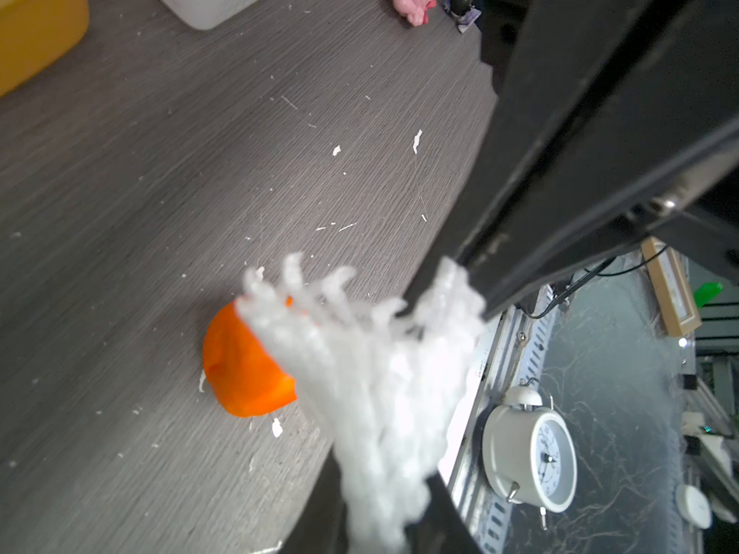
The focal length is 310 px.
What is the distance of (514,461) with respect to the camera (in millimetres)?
274

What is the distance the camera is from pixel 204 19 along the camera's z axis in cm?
23.4

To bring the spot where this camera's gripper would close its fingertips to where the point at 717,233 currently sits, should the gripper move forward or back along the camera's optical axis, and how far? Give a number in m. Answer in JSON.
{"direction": "back", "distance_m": 0.021}

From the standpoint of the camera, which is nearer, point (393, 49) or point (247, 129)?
point (247, 129)

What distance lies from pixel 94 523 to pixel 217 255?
0.15m

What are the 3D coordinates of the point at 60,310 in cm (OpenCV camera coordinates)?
(-17.6, 1.8, 17.9)

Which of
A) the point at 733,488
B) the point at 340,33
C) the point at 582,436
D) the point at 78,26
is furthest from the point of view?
the point at 733,488

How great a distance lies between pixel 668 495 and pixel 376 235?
0.58 m

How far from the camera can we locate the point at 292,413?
23.2cm

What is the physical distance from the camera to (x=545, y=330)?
1.315 feet

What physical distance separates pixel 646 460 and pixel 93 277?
68.5cm

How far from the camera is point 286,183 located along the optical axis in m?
0.27

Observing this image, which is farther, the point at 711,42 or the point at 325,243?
the point at 325,243

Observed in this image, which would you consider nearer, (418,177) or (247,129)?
(247,129)

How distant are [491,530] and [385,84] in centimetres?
44.5

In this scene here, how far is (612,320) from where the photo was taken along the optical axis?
49.6 centimetres

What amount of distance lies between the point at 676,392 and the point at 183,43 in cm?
85.5

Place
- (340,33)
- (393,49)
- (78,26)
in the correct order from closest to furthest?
1. (78,26)
2. (340,33)
3. (393,49)

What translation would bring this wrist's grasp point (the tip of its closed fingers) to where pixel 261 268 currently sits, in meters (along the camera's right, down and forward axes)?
(-0.084, -0.054, 0.144)

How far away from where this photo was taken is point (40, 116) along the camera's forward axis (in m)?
0.19

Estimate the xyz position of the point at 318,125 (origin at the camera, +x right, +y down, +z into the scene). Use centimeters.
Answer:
(-4.9, -13.6, 29.3)

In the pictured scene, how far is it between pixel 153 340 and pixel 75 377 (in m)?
0.04

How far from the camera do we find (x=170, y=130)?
0.23 meters

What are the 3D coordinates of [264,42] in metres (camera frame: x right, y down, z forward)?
(-0.097, -0.203, 0.281)

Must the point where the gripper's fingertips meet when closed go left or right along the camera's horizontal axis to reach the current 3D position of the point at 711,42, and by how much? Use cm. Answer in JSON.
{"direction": "right", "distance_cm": 4.5}

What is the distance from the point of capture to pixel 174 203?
219 millimetres

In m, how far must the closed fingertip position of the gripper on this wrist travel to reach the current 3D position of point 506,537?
0.31
